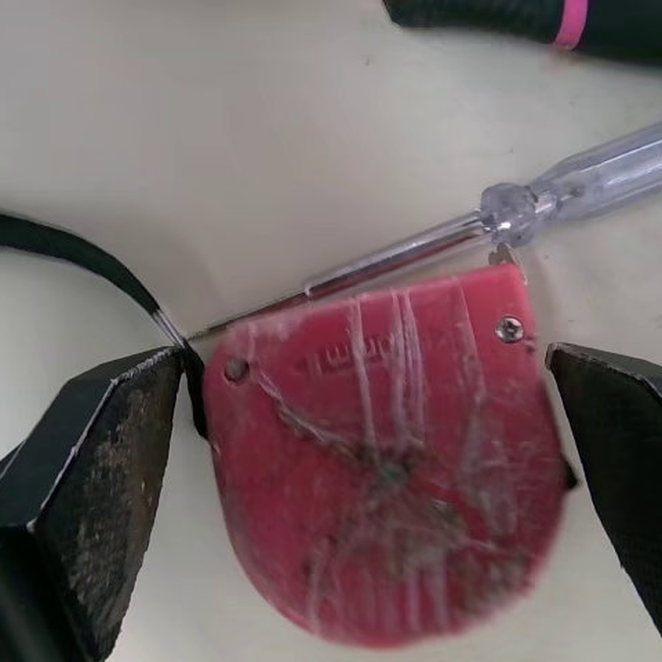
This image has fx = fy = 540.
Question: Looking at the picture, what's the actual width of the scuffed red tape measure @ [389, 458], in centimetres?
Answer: Looks like 5.5 cm.

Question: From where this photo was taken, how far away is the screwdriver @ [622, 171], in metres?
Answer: Around 0.103 m.

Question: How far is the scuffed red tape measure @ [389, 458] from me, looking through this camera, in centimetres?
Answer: Depth: 8.3 cm.

